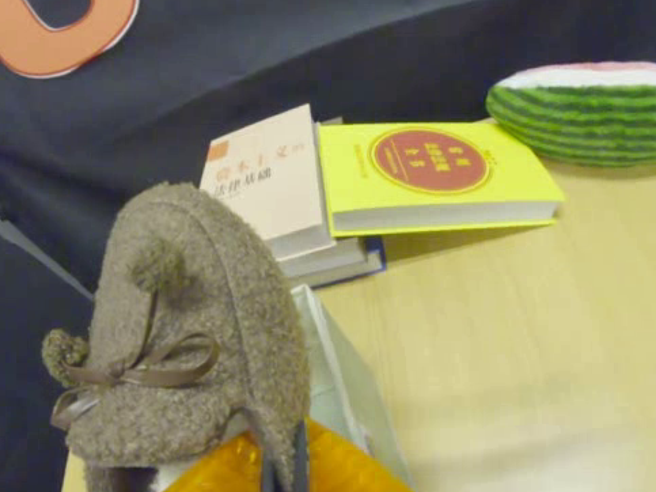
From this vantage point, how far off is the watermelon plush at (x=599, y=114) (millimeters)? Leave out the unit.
412
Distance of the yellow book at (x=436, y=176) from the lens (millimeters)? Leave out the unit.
475
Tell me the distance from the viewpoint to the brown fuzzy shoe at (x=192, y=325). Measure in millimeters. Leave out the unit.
141
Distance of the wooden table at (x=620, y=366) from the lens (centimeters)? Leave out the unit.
32.7
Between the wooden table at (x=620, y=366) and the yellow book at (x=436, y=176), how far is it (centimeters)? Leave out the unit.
30.5
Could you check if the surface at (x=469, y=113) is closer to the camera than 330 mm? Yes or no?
no
